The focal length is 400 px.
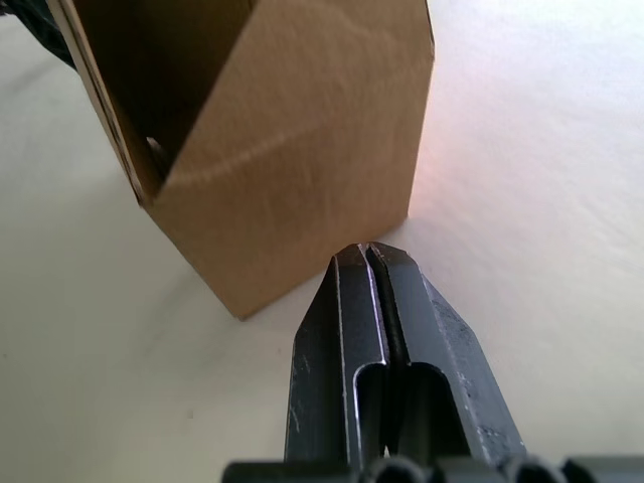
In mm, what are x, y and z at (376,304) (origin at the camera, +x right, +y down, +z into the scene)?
(10, 11, 70)

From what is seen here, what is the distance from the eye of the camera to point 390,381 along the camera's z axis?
0.06m

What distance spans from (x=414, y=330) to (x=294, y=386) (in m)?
0.02

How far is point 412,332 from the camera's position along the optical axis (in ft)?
0.21

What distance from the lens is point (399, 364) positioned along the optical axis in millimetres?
61

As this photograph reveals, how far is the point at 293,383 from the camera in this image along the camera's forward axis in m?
0.06

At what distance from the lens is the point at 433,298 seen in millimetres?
71

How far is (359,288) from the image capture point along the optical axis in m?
0.07

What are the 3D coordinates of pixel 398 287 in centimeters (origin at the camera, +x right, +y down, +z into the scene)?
(1.4, 0.8, 7.1)

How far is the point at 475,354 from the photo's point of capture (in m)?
0.06

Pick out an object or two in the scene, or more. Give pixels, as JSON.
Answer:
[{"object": "small cardboard box", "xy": [292, 152]}]

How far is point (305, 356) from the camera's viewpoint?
6.5cm
